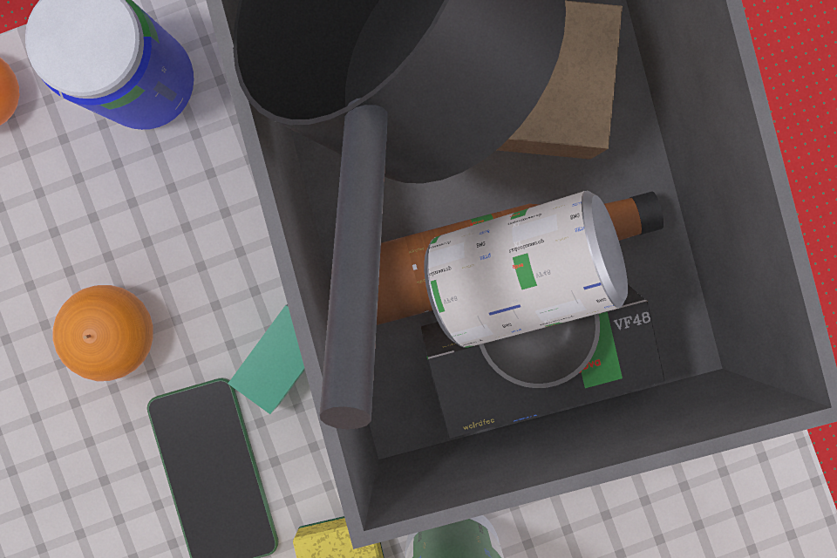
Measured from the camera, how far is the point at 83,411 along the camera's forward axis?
82.1 centimetres

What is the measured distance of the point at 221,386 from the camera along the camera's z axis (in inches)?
31.96

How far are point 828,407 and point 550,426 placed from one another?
0.720ft

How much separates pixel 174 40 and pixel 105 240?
0.168 m

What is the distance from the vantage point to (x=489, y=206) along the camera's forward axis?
81.4cm

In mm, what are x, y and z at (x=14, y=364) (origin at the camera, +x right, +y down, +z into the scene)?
(-323, 69, 820)

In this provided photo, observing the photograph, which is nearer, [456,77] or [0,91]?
[456,77]

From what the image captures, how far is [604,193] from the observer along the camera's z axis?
0.814 m

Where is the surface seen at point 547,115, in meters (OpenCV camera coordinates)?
(0.092, -0.117, 0.735)

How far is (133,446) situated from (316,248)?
224 mm

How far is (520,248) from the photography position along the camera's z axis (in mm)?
609

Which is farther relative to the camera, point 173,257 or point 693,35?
point 173,257

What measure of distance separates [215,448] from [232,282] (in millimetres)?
132

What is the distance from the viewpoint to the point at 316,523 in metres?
0.817

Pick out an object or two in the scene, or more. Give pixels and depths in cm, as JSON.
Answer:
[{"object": "phone", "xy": [213, 472], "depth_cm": 81.3}, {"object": "jar", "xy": [110, 60], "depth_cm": 66.2}]

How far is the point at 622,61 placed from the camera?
812mm

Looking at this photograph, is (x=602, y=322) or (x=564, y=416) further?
(x=564, y=416)

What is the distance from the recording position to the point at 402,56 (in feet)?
2.099
